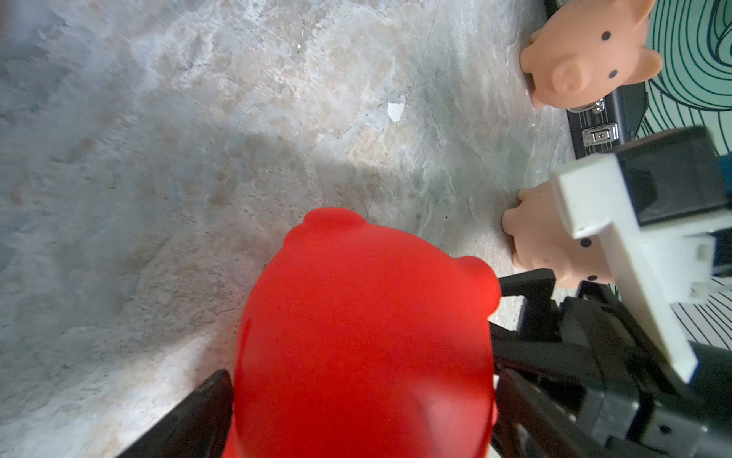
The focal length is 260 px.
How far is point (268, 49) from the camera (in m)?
0.14
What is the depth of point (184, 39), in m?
0.12
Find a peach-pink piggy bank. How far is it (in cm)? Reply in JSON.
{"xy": [588, 54], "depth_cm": 26.5}
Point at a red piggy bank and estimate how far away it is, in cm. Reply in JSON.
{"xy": [364, 374], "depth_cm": 7.8}
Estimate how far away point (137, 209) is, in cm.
11.1
